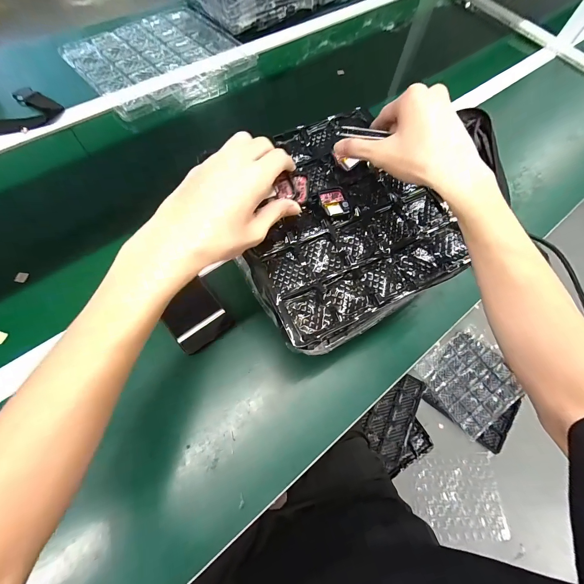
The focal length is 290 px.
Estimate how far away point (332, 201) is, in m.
0.364
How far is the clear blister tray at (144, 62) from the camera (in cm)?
69.0
